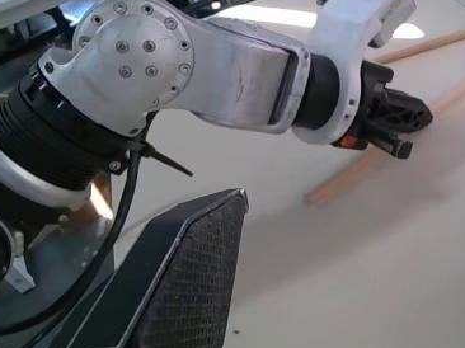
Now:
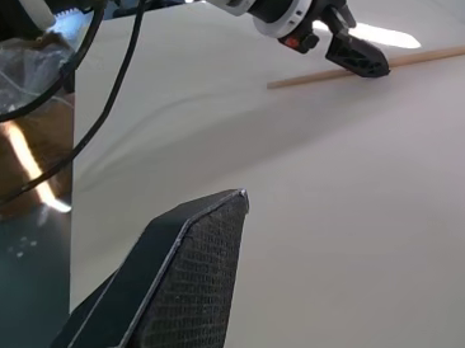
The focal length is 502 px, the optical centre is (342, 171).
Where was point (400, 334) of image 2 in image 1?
[401, 313]
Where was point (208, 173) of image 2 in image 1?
[227, 179]
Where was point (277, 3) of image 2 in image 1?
moved
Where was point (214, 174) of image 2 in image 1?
[232, 180]
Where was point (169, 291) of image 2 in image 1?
on the gripper
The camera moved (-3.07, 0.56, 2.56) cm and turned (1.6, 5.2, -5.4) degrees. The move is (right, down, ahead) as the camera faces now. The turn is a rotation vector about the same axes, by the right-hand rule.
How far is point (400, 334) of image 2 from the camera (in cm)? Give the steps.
Same point in image 1: (401, 313)
Lens distortion: small
Without the rotation = (401, 313) rotated by (-1.6, -5.2, 5.4) degrees = (341, 330)
Disparity in x = 341 − 400 = -59 px
Pixels from centre = 341 − 342 = -1 px
Depth = (focal length × move right − pixels from centre × move ahead) ÷ disparity = (502 × (-3.07) − (-1) × 2.56) ÷ (-59) = (-1541.14 − (-2.56)) ÷ (-59) = -1538.58 ÷ (-59) = 26.1 cm
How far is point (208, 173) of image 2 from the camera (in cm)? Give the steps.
Same point in image 1: (227, 179)
Lens distortion: small
Without the rotation = (227, 179) rotated by (-1.6, -5.2, 5.4) degrees = (177, 180)
Disparity in x = 177 − 208 = -31 px
Pixels from centre = 177 − 342 = -165 px
Depth = (focal length × move right − pixels from centre × move ahead) ÷ disparity = (502 × (-3.07) − (-165) × 2.56) ÷ (-31) = (-1541.14 − (-422.4)) ÷ (-31) = -1118.74 ÷ (-31) = 36.1 cm
